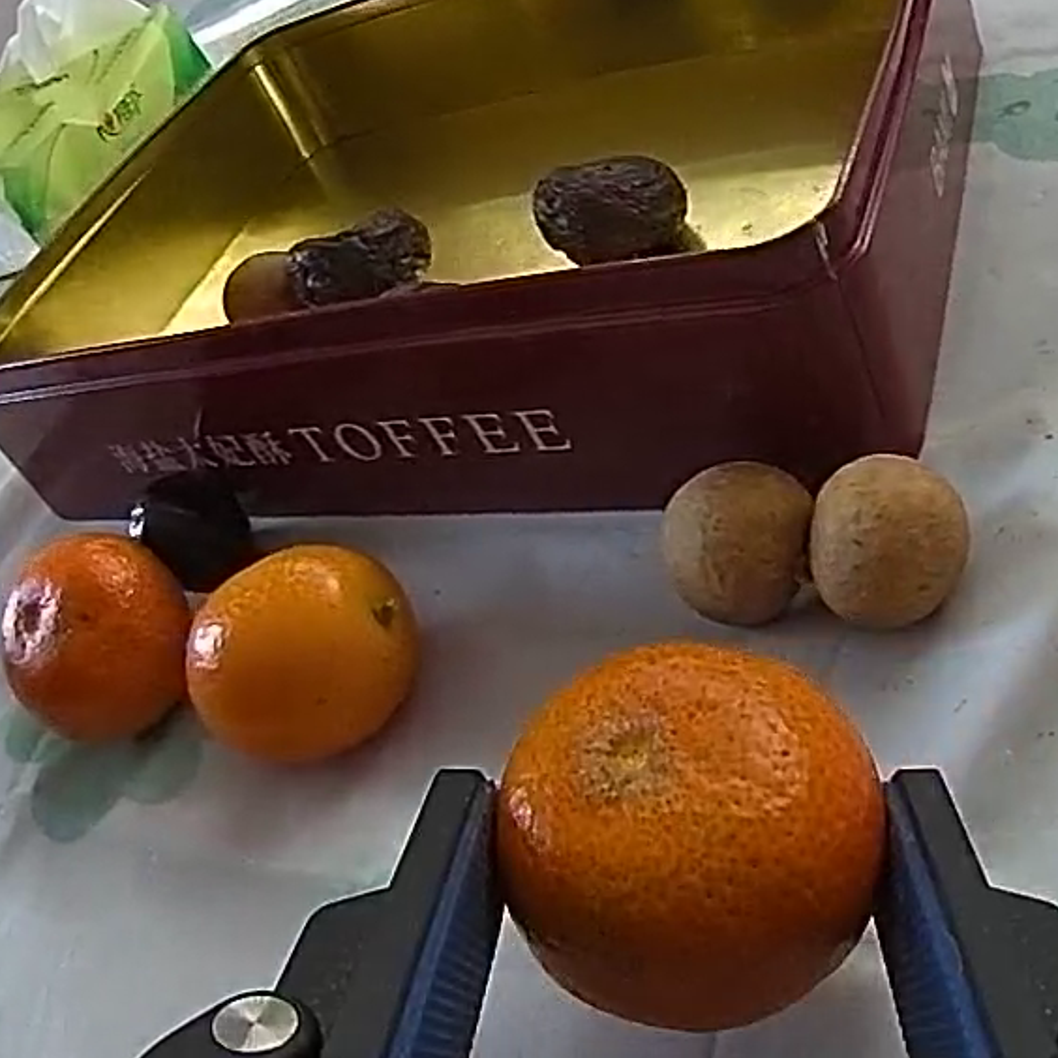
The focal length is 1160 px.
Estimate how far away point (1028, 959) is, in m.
0.085
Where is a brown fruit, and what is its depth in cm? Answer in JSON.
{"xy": [884, 531], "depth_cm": 15.8}
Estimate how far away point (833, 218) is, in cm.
16.1
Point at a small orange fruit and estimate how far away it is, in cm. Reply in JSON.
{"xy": [92, 608], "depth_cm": 19.4}
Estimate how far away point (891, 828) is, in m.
0.110
